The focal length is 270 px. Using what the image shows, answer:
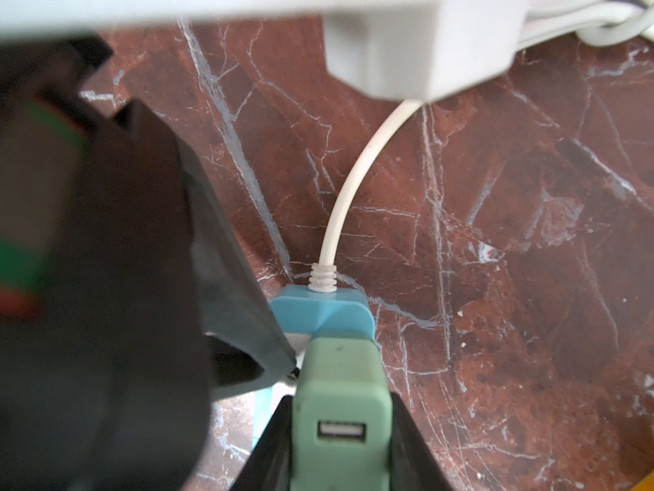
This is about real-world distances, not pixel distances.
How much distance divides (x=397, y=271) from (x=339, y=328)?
48mm

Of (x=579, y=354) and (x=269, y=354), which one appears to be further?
(x=579, y=354)

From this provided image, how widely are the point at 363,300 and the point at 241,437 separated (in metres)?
0.097

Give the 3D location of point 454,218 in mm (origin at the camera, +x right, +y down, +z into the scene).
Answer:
(68, -13, 144)

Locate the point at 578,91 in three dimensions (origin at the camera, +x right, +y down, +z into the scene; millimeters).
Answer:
(134, -76, 141)

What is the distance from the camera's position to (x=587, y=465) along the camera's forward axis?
0.463ft

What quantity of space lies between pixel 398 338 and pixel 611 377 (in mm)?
116

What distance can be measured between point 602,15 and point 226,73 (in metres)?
0.184

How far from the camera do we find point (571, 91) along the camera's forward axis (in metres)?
0.141

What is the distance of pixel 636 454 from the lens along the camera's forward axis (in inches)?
5.51

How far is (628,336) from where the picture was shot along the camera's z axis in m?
0.140

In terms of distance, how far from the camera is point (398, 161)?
145 millimetres

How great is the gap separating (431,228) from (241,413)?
136 mm

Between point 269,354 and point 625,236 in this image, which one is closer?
point 269,354

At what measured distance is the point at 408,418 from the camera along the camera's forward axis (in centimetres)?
7.9

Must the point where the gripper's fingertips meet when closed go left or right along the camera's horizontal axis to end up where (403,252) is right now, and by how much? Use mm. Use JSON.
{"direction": "right", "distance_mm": 36}

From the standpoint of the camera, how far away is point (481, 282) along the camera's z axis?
0.470 ft

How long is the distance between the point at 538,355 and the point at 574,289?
0.038 metres

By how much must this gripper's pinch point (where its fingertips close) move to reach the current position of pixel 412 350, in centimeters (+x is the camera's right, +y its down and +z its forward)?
(4.1, 0.1, 5.0)

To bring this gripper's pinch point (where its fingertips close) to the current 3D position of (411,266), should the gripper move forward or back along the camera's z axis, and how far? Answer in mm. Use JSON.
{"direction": "forward", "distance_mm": 50}

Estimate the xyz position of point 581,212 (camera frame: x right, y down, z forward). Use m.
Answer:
(0.136, -0.016, 0.141)

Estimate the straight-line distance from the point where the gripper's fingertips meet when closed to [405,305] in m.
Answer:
0.066

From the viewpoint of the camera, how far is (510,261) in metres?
0.143

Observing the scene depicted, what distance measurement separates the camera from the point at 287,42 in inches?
5.78
